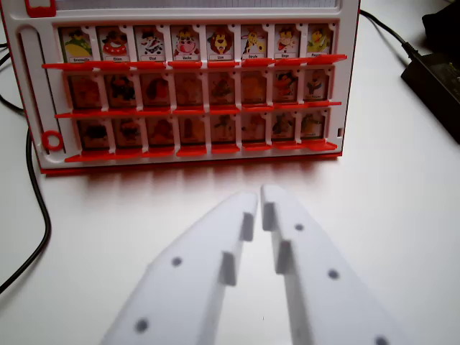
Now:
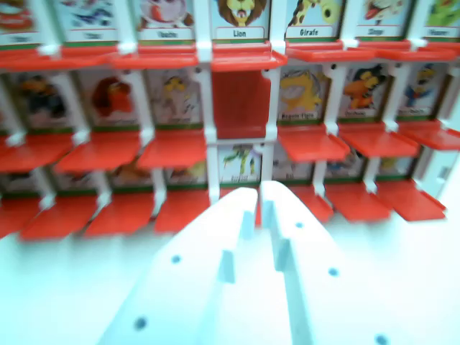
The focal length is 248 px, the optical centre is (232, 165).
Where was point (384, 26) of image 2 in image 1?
[288, 53]
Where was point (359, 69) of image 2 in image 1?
[280, 74]
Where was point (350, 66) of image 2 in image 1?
[275, 72]
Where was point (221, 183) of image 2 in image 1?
[212, 141]
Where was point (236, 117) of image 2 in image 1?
[220, 98]
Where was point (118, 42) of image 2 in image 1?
[164, 61]
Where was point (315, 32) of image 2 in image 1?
[256, 56]
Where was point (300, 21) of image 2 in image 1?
[248, 51]
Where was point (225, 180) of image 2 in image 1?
[214, 139]
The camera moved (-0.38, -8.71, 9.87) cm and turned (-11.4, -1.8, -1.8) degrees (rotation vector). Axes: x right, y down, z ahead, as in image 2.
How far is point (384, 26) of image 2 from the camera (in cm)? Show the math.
Match in image 1: (288, 53)
Lens distortion: small
Corrected for the turn = (288, 53) rotated by (11.4, 1.8, 1.8) degrees = (308, -12)
Disparity in x = 308 - 384 = -76 px
Pixels from centre = 308 - 232 = 76 px
Depth = (focal length * move right - pixels from centre * move ahead) / disparity = (248 * (-0.38) - 76 * 9.87) / (-76) = (-94.24 - 750.12) / (-76) = -844.36 / (-76) = 11.1 cm
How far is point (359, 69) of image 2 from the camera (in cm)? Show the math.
Match in image 1: (280, 74)
Lens distortion: small
Corrected for the turn = (280, 74) rotated by (11.4, 1.8, 1.8) degrees = (297, 14)
Disparity in x = 297 - 359 = -62 px
Pixels from centre = 297 - 232 = 65 px
Depth = (focal length * move right - pixels from centre * move ahead) / disparity = (248 * (-0.38) - 65 * 9.87) / (-62) = (-94.24 - 641.55) / (-62) = -735.79 / (-62) = 11.9 cm
